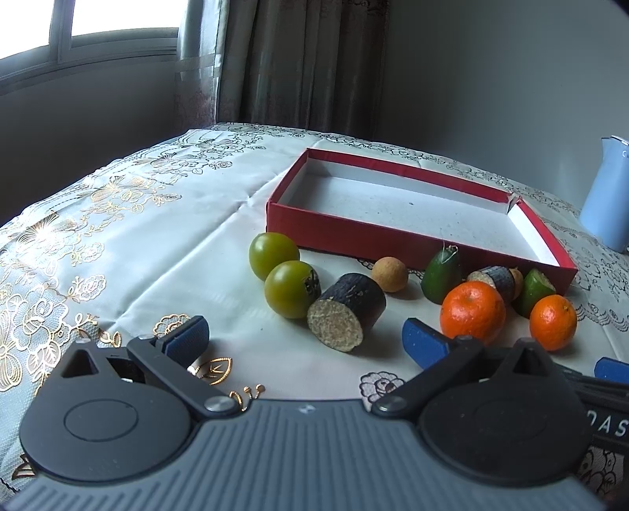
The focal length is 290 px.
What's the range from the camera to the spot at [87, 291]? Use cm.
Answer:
16
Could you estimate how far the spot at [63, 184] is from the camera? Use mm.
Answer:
580
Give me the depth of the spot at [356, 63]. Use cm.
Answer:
104
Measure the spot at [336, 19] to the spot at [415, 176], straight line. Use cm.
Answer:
80
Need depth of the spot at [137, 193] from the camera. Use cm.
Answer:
30
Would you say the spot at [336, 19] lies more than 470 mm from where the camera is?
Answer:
yes
